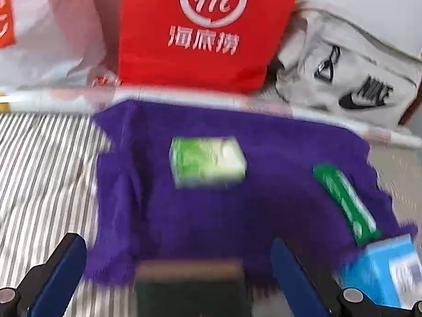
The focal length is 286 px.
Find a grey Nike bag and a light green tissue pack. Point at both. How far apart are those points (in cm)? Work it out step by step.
Grey Nike bag: at (345, 72), depth: about 38.1 cm
Light green tissue pack: at (207, 158), depth: about 29.6 cm
Offset across the image: about 27.3 cm
Depth offset = 38.1 - 29.6 = 8.5 cm
Total distance = sqrt(offset across the image^2 + depth offset^2) = sqrt(27.3^2 + 8.5^2) = 28.6 cm
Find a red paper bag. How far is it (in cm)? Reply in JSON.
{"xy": [207, 2], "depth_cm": 31.6}
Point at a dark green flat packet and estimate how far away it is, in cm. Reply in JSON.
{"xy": [345, 202], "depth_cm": 32.5}
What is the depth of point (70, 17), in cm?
28.5
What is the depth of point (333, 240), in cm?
28.5
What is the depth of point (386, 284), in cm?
19.9
